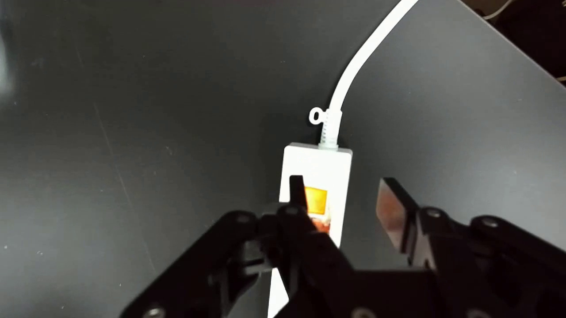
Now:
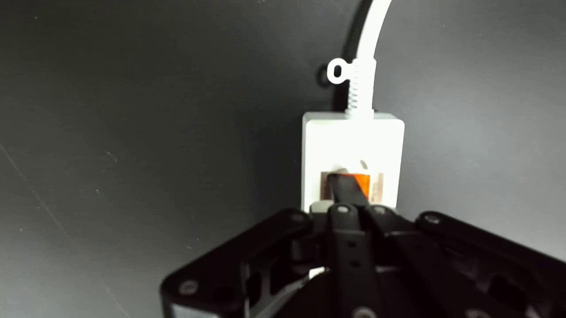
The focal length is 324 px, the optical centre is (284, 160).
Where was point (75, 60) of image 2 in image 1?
[160, 87]
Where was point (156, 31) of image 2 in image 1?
[210, 75]
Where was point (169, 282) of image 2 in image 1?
on the gripper
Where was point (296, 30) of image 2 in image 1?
[299, 85]
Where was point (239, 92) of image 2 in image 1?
[256, 121]
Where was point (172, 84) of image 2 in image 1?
[214, 109]
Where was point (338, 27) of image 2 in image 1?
[327, 87]
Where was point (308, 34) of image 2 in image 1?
[306, 89]
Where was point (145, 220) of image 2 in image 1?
[180, 199]
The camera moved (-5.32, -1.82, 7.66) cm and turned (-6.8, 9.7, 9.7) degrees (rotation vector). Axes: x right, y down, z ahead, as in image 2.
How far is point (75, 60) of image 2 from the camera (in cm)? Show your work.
In image 1: (160, 87)
Lens distortion: small
Corrected for the turn = (160, 87) rotated by (6.8, -9.7, -9.7) degrees = (71, 67)
Parallax in y = 67 - 60 = 7 px, too small to triangulate
Depth ≈ 19.1 cm
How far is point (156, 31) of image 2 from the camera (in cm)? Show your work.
In image 1: (210, 75)
Lens distortion: small
Corrected for the turn = (210, 75) rotated by (6.8, -9.7, -9.7) degrees = (127, 46)
Parallax in x = 127 - 156 = -29 px
Pixels from centre = 127 - 284 = -157 px
Depth = (focal length * move right - pixels from centre * move ahead) / parallax = (324 * (-5.32) - (-157) * 7.66) / (-29) = (-1723.68 - (-1202.62)) / (-29) = -521.06 / (-29) = 18.0 cm
